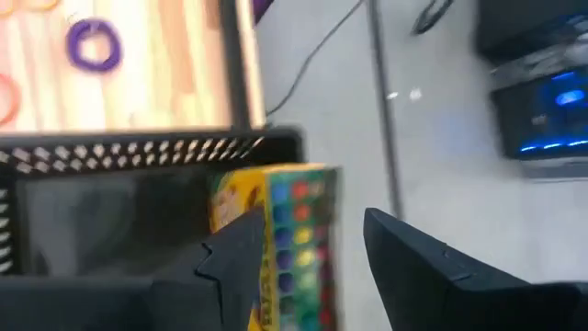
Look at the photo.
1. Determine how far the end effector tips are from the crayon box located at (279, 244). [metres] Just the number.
0.018
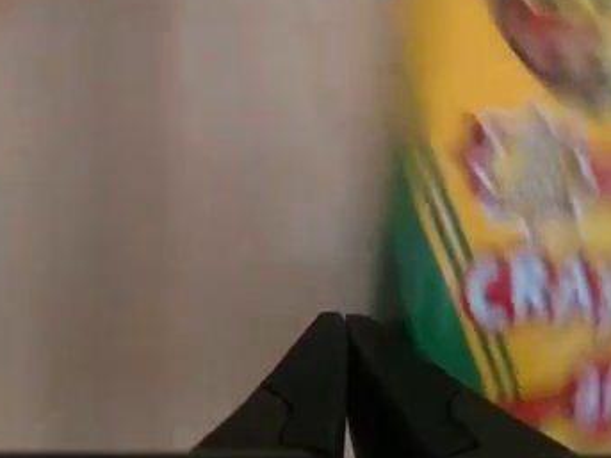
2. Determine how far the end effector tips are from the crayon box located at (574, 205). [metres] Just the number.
0.049
